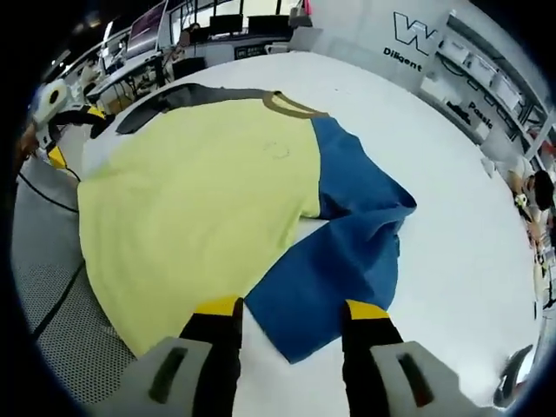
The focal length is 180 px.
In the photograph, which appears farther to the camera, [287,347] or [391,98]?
[391,98]

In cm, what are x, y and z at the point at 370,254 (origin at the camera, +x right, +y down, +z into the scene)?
(7.1, 3.3, 14.5)

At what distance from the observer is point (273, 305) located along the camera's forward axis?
0.447 ft

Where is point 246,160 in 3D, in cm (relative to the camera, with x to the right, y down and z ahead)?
(-5.1, -6.9, 21.2)

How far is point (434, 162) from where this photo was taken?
0.938 feet

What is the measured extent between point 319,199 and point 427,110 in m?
0.78

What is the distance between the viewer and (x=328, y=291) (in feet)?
0.47

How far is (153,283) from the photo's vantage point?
127 mm

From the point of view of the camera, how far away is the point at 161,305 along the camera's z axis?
11.9cm

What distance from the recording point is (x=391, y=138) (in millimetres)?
292

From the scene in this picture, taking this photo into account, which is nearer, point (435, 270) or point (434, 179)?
point (435, 270)

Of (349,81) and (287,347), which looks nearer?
(287,347)

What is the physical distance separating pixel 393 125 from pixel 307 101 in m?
0.20

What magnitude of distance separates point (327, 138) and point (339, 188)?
0.10 m

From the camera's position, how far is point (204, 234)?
0.522ft

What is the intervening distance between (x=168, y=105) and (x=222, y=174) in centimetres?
26.4

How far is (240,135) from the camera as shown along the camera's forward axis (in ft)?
0.78

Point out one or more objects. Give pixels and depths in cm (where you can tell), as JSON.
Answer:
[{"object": "collar", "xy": [291, 106], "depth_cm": 29.4}, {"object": "white tabletop", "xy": [452, 200]}, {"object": "shirt", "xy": [200, 208], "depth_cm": 17.2}]
